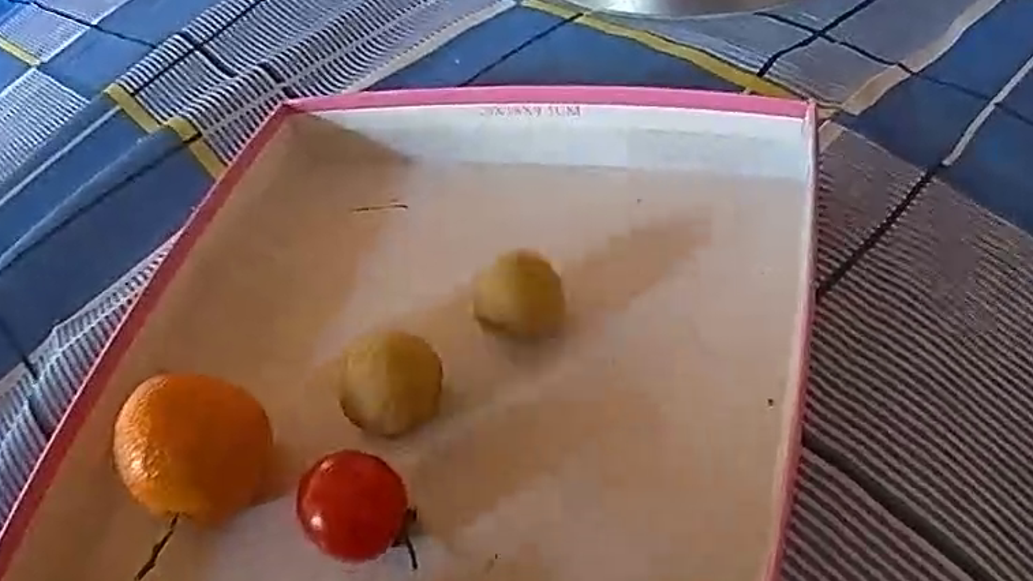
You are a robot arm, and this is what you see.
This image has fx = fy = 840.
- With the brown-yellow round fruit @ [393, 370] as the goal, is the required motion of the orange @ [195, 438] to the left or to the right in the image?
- Right
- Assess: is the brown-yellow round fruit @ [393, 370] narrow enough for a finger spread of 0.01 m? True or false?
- False
